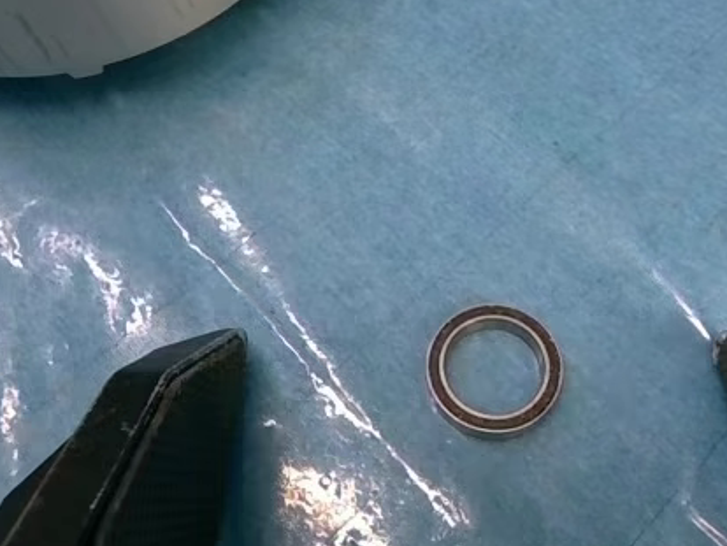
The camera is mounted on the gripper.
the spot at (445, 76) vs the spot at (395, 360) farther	the spot at (445, 76)
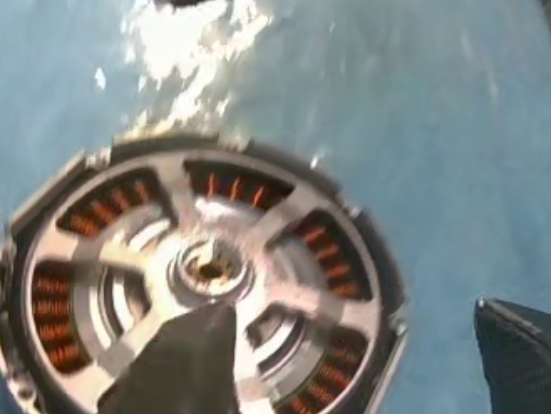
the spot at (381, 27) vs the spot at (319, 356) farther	the spot at (381, 27)
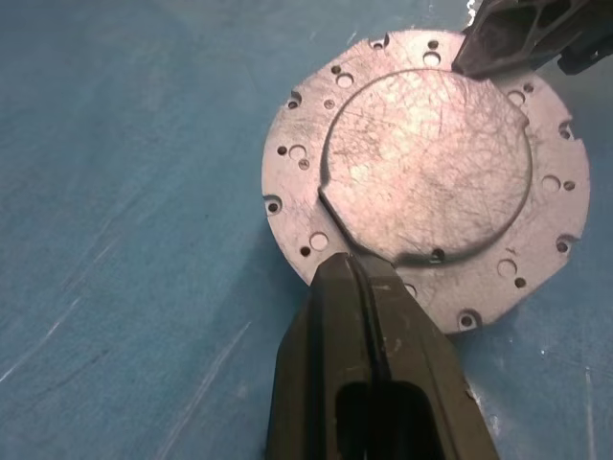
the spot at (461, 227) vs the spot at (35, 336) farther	the spot at (35, 336)
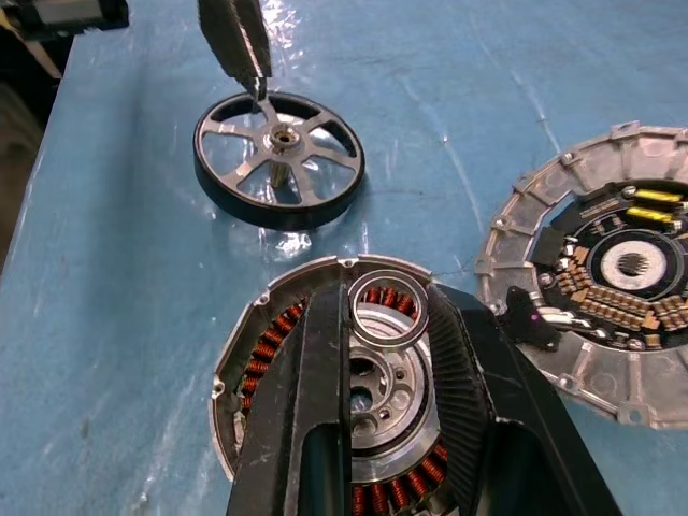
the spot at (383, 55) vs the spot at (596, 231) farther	the spot at (383, 55)
